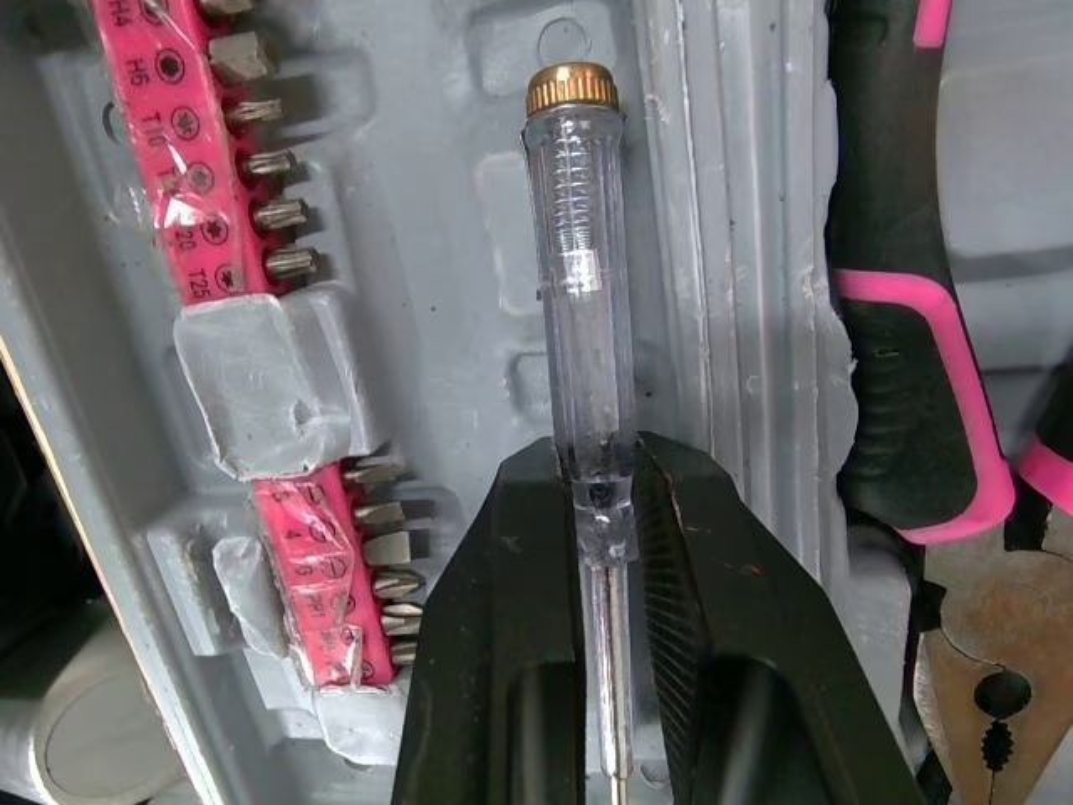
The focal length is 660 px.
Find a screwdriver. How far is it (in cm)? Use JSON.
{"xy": [572, 135], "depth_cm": 8.9}
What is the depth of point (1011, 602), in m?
0.105
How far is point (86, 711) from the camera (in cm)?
24.8
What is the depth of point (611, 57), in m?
0.092
